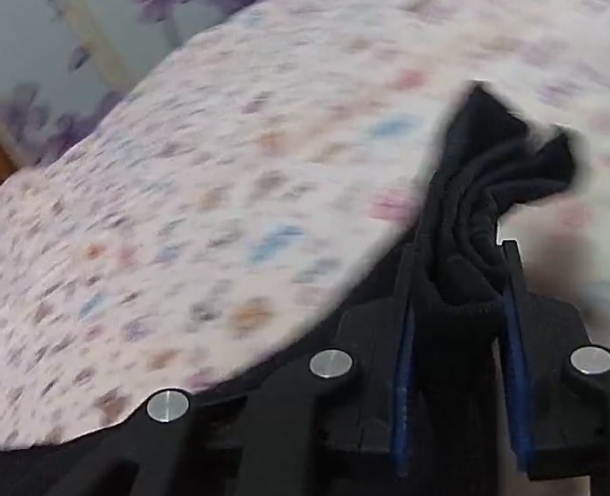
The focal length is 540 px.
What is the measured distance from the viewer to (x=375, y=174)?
15.17 inches

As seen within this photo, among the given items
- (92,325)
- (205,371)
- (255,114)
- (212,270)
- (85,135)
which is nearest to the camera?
(205,371)

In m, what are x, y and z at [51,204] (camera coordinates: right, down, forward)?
(-0.547, -0.060, 1.058)

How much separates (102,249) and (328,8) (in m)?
0.538

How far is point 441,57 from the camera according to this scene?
43.9 centimetres

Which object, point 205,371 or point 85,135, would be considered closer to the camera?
point 205,371

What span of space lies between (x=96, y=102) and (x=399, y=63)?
6.940 feet

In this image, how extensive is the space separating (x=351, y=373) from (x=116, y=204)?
70.9 cm

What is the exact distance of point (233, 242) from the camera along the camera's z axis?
448mm

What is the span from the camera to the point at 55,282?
2.164 feet

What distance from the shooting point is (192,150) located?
0.706m

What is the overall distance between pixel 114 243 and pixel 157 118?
19.76 inches

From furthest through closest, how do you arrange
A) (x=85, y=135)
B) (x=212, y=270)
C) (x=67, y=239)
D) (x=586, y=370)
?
(x=85, y=135), (x=67, y=239), (x=212, y=270), (x=586, y=370)

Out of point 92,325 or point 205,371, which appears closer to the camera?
point 205,371

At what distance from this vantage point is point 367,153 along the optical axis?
1.353ft

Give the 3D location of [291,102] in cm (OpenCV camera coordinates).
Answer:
(-1.8, -16.5, 60.3)

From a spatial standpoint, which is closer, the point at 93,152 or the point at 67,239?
the point at 67,239

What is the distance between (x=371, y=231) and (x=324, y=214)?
0.064 meters

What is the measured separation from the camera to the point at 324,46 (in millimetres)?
690

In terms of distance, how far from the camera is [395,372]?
82mm

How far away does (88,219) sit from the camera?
0.829 metres

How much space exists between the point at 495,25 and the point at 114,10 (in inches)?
80.84

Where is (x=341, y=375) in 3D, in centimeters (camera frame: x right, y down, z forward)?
(0.5, 1.9, 8.0)
